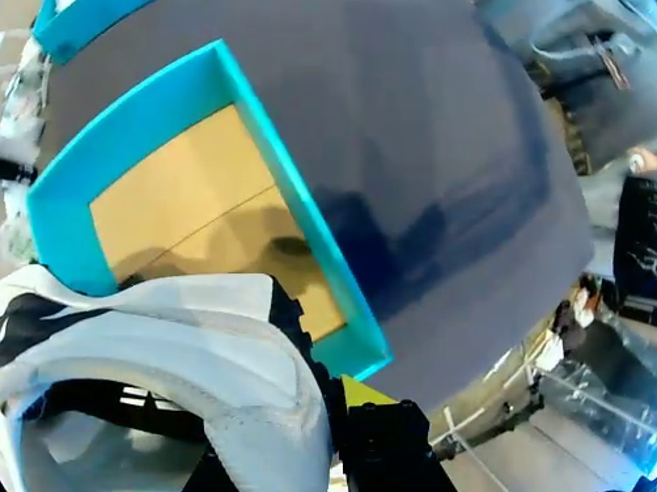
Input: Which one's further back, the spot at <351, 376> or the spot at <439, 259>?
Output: The spot at <439, 259>
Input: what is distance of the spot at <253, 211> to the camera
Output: Roughly 13.9 inches
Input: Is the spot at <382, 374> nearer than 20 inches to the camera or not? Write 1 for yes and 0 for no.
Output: 1
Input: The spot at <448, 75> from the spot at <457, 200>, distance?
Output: Roughly 9.6 inches
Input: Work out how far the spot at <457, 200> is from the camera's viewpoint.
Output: Roughly 15.9 inches
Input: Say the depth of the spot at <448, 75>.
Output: Roughly 15.9 inches
